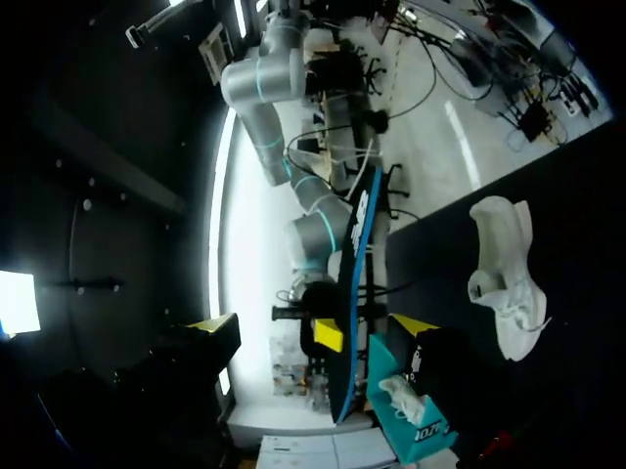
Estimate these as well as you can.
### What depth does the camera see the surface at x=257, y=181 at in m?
3.39 m

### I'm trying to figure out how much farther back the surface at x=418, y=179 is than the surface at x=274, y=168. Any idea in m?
1.15 m

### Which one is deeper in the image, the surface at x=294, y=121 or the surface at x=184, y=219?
The surface at x=294, y=121

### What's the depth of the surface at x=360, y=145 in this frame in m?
3.39 m

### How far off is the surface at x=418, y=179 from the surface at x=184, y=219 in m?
3.26 m

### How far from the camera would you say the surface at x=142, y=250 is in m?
2.07 m

